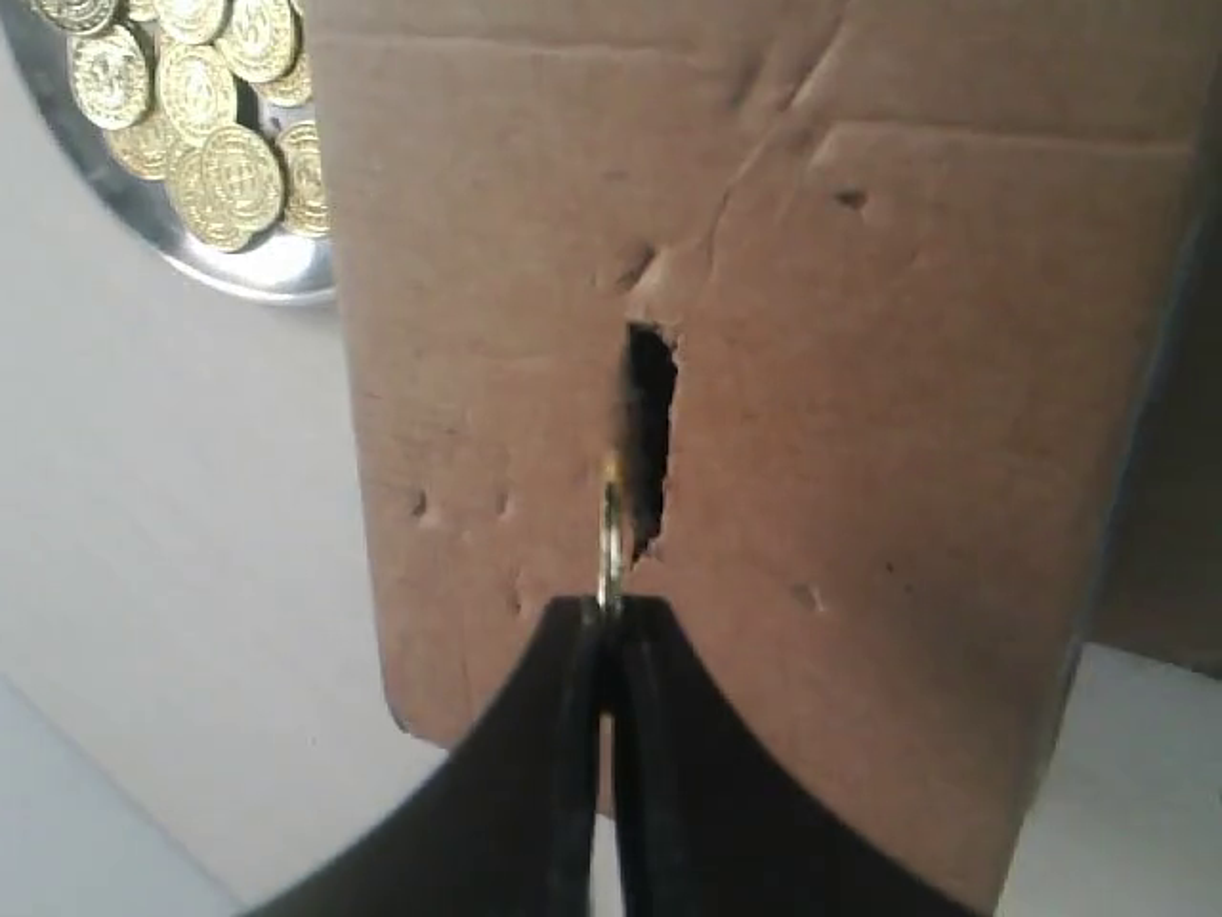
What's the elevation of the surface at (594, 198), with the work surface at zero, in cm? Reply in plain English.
Relative to the work surface, the height of the surface at (594, 198) is 10.8 cm.
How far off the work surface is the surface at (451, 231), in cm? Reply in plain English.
The surface at (451, 231) is 10.8 cm above the work surface.
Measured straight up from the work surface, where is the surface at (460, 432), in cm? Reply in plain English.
The surface at (460, 432) is 10.8 cm above the work surface.
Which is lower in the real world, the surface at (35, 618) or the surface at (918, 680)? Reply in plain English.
The one that's lower is the surface at (35, 618).
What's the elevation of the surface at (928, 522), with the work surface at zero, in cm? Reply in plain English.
Measured up from the work surface, the surface at (928, 522) is at 10.9 cm.
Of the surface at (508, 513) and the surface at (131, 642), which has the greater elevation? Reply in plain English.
The one that's higher is the surface at (508, 513).
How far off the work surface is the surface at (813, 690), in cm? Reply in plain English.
Measured up from the work surface, the surface at (813, 690) is at 10.9 cm.
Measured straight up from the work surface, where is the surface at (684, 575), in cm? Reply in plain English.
Relative to the work surface, the height of the surface at (684, 575) is 10.9 cm.
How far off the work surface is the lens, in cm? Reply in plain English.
The camera is 24.1 cm above the work surface.
